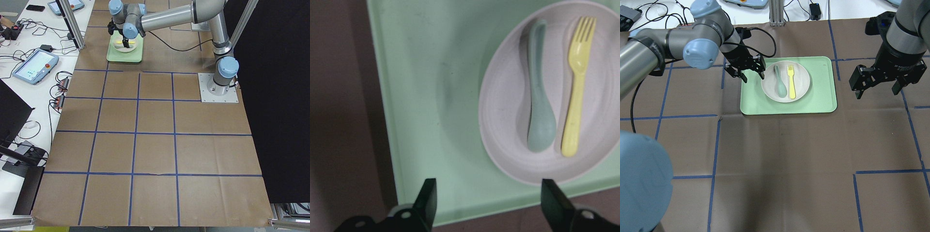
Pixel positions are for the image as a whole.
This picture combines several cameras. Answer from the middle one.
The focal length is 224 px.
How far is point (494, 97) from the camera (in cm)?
26.6
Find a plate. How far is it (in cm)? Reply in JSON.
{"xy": [503, 111], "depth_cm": 27.4}
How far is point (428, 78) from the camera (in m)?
0.247
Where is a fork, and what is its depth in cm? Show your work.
Position in the image: (577, 86)
Opposite edges: (565, 156), (585, 16)
Apparent span = √((585 - 565)² + (156 - 16)²) = 141 px
Actual span ≈ 17.5 cm
Distance = focal length × actual span / apparent span = 224 × 17.5 / 141 = 27.8 cm
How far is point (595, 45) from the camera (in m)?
0.286
